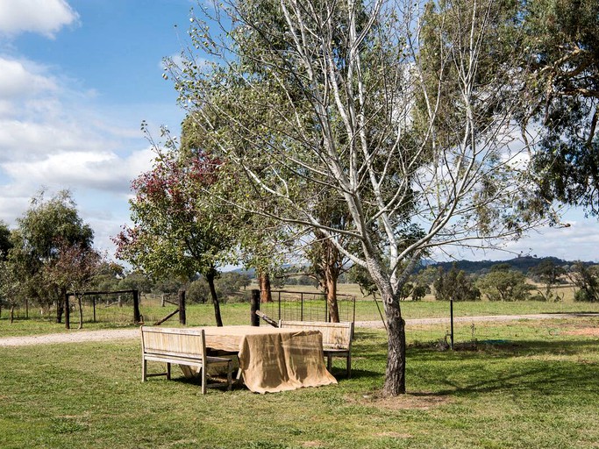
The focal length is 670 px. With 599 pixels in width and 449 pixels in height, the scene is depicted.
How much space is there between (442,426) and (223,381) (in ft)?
14.8

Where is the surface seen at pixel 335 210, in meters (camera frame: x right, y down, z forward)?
(0.81, -0.33, 15.02)

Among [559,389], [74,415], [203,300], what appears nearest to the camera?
[74,415]

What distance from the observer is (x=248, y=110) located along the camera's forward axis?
9.77 m

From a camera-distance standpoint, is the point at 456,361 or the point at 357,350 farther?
the point at 357,350

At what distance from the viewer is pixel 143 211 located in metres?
18.6

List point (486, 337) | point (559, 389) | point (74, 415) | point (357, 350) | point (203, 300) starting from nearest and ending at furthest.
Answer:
point (74, 415) < point (559, 389) < point (357, 350) < point (486, 337) < point (203, 300)

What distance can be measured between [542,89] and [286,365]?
11.8 meters

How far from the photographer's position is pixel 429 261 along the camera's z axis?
10.9 metres

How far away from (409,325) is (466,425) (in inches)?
688

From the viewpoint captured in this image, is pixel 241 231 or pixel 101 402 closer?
pixel 101 402

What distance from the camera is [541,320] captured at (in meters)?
27.9

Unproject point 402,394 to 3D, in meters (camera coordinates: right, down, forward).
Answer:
(1.50, 2.48, 9.73)

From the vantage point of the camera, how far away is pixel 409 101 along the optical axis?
33.9ft

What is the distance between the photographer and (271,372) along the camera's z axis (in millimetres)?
10595

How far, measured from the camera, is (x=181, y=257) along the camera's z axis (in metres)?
17.7

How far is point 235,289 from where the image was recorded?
6871 cm

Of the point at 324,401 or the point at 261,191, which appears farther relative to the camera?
the point at 261,191

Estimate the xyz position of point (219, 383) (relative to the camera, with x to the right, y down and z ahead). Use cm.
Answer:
(-132, 263, 1100)

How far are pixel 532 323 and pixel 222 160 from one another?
1693cm

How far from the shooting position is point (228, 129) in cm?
1006

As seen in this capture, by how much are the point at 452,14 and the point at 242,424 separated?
7.04m

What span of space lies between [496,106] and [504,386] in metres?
4.50
